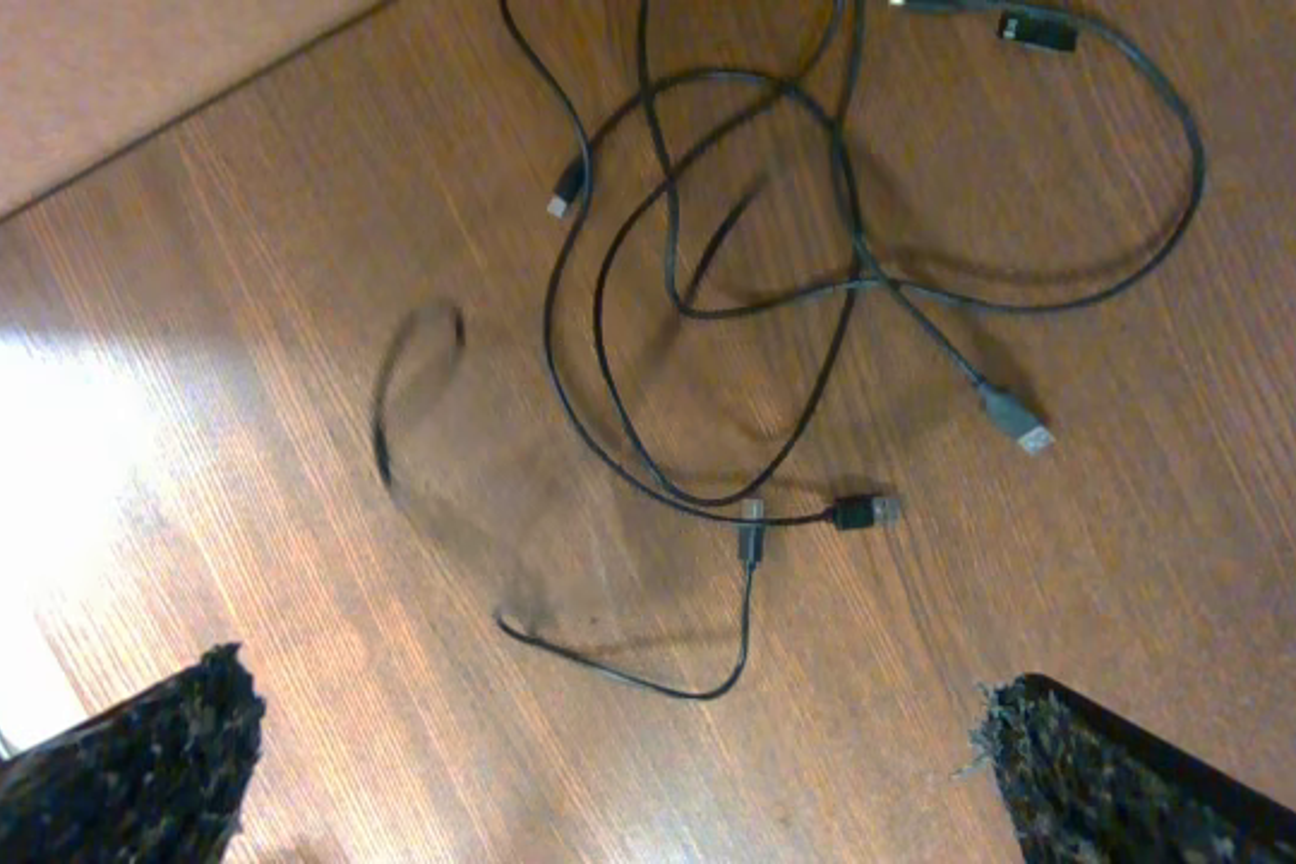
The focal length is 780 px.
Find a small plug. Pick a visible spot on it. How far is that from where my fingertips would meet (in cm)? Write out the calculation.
Where the fingertips would meet: at (634, 708), depth ≈ 9.5 cm
Small plug: at (1006, 409), depth ≈ 35.9 cm
Ahead = object depth − fingertip depth = 35.9 − 9.5 = 26.4 cm
Right of the fingertips ≈ 17.0 cm
Down from the fingertips ≈ -4.5 cm
Total distance = √(ahead² + right² + down²) = √(26.4² + 17.0² + (-4.5)²) = 31.7 cm
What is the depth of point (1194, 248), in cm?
35.5
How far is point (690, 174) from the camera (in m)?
0.36
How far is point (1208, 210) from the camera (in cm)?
35.4
